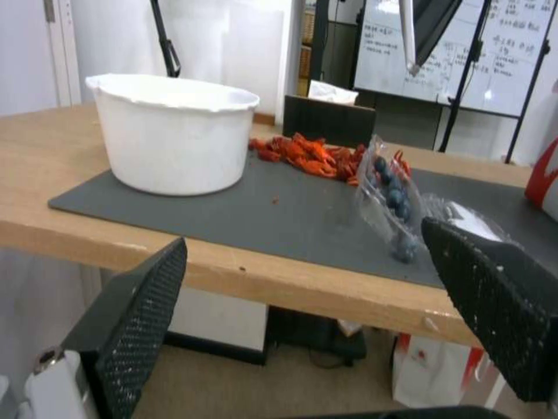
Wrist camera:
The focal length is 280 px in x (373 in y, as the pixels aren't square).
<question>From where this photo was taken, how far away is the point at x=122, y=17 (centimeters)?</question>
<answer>about 88.8 centimeters</answer>
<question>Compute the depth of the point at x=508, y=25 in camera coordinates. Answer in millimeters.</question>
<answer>about 2163 millimeters</answer>
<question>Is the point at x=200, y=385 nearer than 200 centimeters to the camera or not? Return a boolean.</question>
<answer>true</answer>
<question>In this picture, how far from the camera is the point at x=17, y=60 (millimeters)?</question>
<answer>about 670 millimeters</answer>
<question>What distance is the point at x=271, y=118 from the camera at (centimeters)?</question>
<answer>about 86.3 centimeters</answer>
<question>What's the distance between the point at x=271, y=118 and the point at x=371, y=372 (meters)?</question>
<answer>about 0.933 meters</answer>
